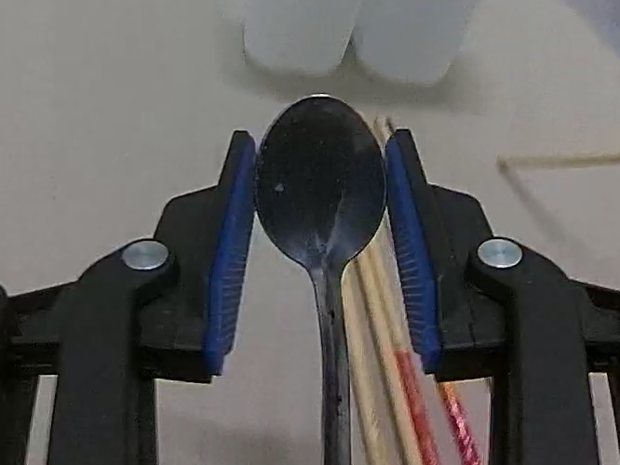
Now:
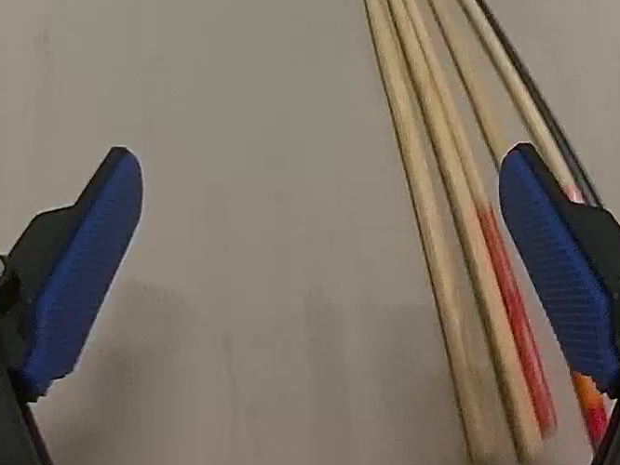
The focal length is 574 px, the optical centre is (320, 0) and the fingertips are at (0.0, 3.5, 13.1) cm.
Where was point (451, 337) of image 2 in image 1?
[370, 446]
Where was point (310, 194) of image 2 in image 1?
[262, 338]
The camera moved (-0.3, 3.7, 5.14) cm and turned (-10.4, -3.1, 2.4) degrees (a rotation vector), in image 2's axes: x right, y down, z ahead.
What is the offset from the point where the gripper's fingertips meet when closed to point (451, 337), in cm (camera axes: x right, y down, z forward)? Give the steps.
Same point in image 1: (370, 446)
Lens distortion: significant, but it mostly cancels in the depth
Without the rotation = (370, 446) rotated by (10.4, 3.1, -2.4) degrees = (409, 298)
Shift in x = 409 - 451 = -42 px
Pixels from centre = 409 - 320 = 89 px
Depth = (focal length * move right - pixels from centre * move ahead) / shift = (574 * (-0.3) - 89 * 5.14) / (-42) = (-172.2 - 457.46) / (-42) = -629.66 / (-42) = 15.0 cm
Right of the camera: about 4.0 cm
Down from the camera: about 10.3 cm
Offset = (right, down, depth) - fingertips = (4.0, 10.3, 15.0) - (0.0, 3.5, 13.1) = (4.0, 6.8, 1.9) cm
If I closed now, would that point be between the fingertips? no
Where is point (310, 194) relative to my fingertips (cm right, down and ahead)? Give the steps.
Same point in image 1: (262, 338)
Lens distortion: too large to triangulate
Depth by eye: about 17.7 cm
Right of the camera: about -0.3 cm
Down from the camera: about 6.3 cm
Offset = (right, down, depth) - fingertips = (-0.3, 6.3, 17.7) - (0.0, 3.5, 13.1) = (-0.3, 2.8, 4.6) cm
If I closed now, would that point be between the fingertips? no
